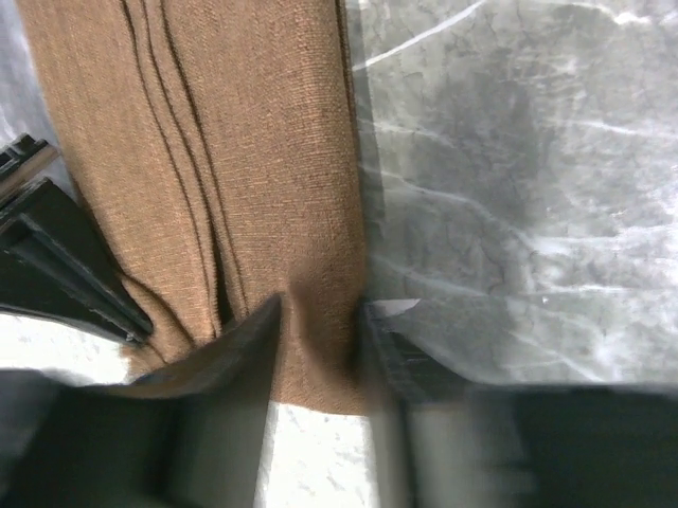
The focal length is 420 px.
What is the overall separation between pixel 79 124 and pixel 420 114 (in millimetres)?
156

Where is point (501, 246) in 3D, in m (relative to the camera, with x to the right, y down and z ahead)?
(0.049, -0.003, 0.125)

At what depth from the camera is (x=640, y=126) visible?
10.1cm

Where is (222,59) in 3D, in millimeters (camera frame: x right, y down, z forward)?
(-42, -72, 151)

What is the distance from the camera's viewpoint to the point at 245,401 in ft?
0.318

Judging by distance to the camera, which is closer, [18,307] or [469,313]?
[469,313]

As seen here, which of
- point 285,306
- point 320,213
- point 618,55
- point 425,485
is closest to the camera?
point 425,485

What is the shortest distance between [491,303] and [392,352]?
0.053 meters

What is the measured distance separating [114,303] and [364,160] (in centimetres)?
14.4

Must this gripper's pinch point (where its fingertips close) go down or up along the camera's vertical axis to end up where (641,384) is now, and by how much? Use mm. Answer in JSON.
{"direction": "down", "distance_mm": 18}

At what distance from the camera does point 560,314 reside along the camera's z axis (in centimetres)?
12.1

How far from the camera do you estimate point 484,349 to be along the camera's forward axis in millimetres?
135

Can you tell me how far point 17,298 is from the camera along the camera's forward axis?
0.170 metres

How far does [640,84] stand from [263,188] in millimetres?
120

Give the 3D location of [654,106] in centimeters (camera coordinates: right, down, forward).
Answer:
(7.7, -3.6, 9.9)

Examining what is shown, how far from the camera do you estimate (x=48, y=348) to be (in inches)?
11.95

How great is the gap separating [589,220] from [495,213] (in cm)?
2.5

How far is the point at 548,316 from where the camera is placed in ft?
0.403

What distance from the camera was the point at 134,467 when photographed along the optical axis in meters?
0.053

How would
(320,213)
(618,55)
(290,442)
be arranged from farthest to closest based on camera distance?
(290,442), (320,213), (618,55)

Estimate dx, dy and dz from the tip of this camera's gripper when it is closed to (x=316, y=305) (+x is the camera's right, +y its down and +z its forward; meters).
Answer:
(-0.002, 0.001, 0.009)

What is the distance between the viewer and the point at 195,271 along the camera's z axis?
183 millimetres

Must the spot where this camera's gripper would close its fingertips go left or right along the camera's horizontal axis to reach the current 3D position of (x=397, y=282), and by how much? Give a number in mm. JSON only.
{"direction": "right", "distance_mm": 27}

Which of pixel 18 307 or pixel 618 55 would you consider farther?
pixel 18 307

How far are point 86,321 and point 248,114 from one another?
0.400ft

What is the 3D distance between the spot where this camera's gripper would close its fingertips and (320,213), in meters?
0.033

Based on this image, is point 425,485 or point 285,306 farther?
point 285,306
